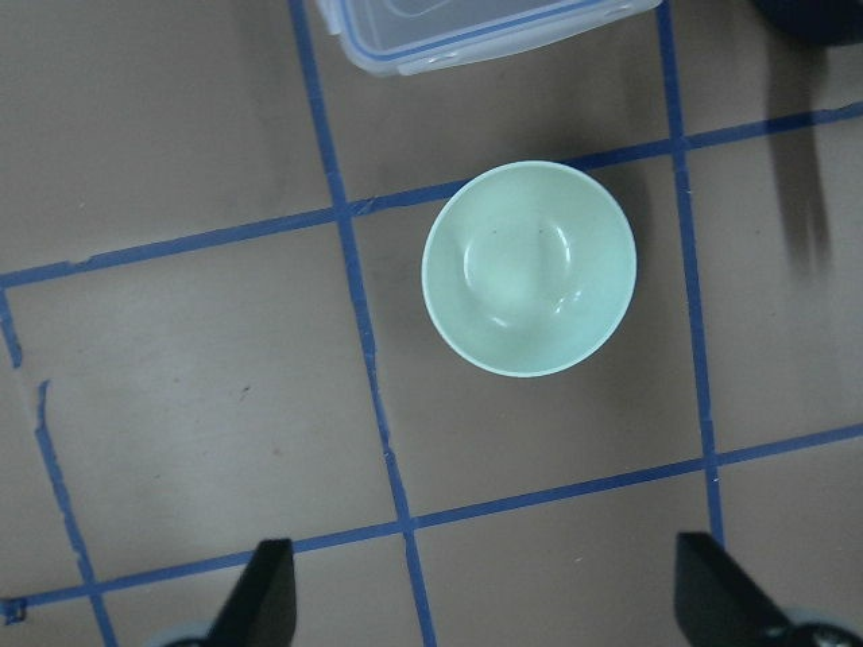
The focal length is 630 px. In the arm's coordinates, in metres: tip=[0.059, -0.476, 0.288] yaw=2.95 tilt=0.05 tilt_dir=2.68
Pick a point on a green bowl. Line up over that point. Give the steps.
Green bowl: pixel (529, 256)
Going straight down, the gripper lands at: (431, 352)
Gap right in the picture ≈ 0.069 m
Gap up in the picture ≈ 0.067 m
Picture right, in the arm's axes = (cos(yaw), sin(yaw)) = (cos(2.95), sin(2.95)) = (-0.982, 0.190)
Picture up, in the arm's axes = (-sin(yaw), cos(yaw)) = (-0.190, -0.982)
Move = gap right × picture right + gap up × picture up = 0.069 × (-0.982, 0.190) + 0.067 × (-0.190, -0.982) = (-0.080, -0.053) m
Goal = tip + move = (0.059, -0.476) + (-0.080, -0.053) = (-0.021, -0.529) m
Length of the move = √((-0.080)² + (-0.053)²) = 0.096 m
Lined up before moving (within 0.02 m)? 0.096 ≥ 0.02, so no
